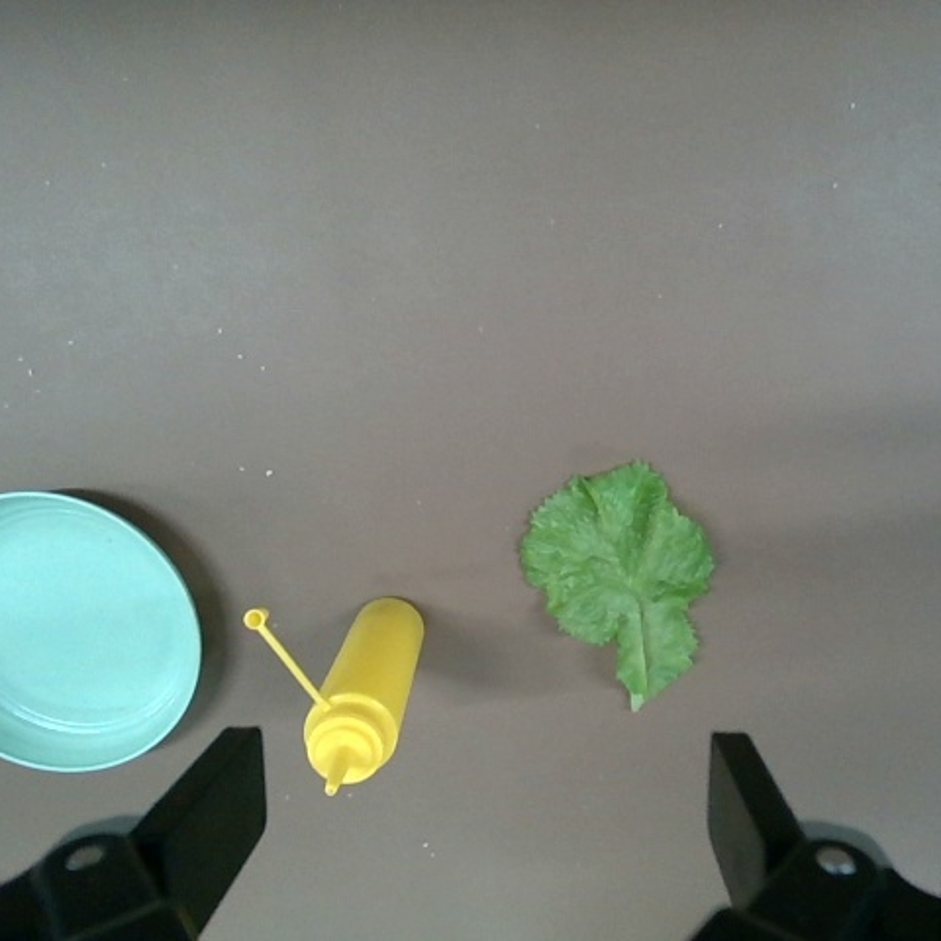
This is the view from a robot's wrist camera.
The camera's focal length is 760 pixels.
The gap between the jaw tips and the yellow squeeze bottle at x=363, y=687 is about 25.1 cm.
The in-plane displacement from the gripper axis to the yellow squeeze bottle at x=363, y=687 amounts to 8.1 cm left and 7.8 cm down.
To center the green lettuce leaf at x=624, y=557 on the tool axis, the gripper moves 6.7 cm right and 3.4 cm down.
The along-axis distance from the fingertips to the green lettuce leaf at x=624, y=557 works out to 33.2 cm.
